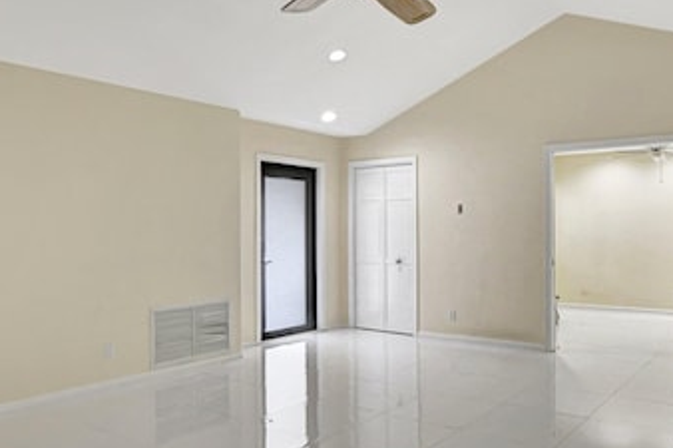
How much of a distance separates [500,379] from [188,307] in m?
3.05

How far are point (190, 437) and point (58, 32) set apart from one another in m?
2.97

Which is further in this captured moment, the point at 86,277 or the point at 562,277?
the point at 562,277

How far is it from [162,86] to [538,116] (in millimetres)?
3718

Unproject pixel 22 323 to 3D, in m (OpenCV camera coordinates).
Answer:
(-2.30, 0.75, 4.87)

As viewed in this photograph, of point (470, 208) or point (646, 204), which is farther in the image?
point (646, 204)

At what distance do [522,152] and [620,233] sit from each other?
322 centimetres

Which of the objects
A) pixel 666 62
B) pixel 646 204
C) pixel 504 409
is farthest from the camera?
pixel 646 204

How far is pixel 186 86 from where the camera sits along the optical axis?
5635mm

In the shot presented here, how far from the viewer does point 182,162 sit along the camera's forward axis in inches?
231

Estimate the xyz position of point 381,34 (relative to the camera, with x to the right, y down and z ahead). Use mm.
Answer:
(449, -1768, 5384)

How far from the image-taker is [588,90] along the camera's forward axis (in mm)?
5546

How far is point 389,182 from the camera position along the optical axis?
7.33 metres

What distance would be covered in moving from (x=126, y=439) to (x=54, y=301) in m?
1.55

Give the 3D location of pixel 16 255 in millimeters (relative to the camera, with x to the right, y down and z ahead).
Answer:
(-2325, 240, 4841)

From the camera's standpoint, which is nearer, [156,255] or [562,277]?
[156,255]

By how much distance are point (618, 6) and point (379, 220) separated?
12.6ft

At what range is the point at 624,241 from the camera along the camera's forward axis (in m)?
8.06

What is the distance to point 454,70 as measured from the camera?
21.0 feet

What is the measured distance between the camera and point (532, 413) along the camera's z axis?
3921 mm

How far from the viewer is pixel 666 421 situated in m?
3.57

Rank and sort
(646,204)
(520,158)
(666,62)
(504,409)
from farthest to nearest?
1. (646,204)
2. (520,158)
3. (666,62)
4. (504,409)

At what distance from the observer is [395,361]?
577cm
